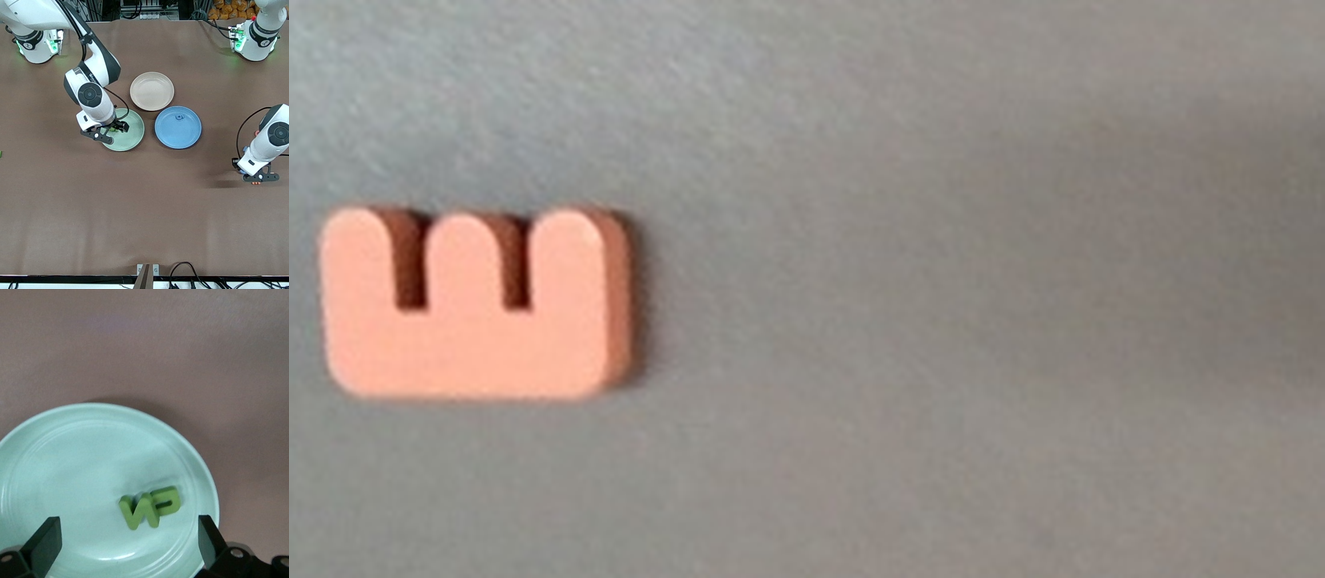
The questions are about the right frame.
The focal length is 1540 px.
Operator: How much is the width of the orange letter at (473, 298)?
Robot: 2.0 centimetres.
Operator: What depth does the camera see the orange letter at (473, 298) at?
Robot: 16.4 centimetres.
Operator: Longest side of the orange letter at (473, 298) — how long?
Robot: 3.4 centimetres.
